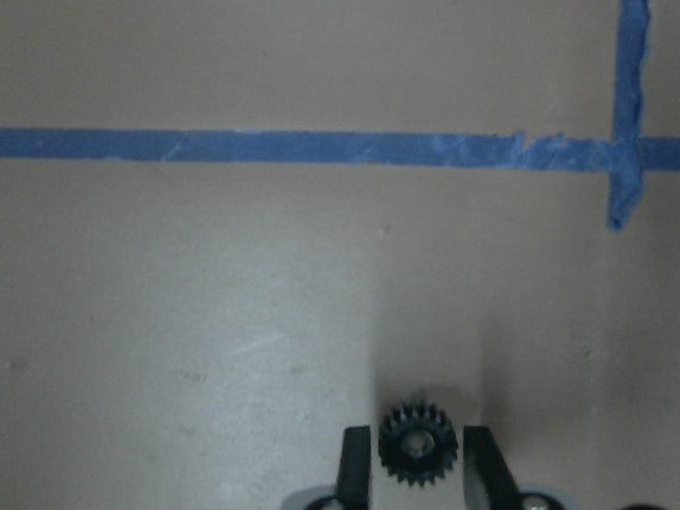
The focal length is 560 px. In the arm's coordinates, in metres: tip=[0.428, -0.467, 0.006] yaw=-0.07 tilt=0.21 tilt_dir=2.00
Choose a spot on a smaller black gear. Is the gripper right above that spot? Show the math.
Smaller black gear: at (416, 435)
Spot straight below the gripper: (416, 458)
Offset right in the image ≈ 0.001 m
Offset up in the image ≈ 0.007 m
Image right, in the arm's axes = (cos(yaw), sin(yaw)) = (cos(-0.07), sin(-0.07)) = (0.998, -0.070)
Image up, in the arm's axes = (-sin(yaw), cos(yaw)) = (0.070, 0.998)
Move = offset right × image right + offset up × image up = 0.001 × (0.998, -0.070) + 0.007 × (0.070, 0.998) = (0.001, 0.007) m
New position = tip + move = (0.428, -0.467) + (0.001, 0.007) = (0.429, -0.460) m
Distance to move = √(0.001² + 0.007²) = 0.007 m
Lined up (within 0.02 m)? 0.007 < 0.02, so yes
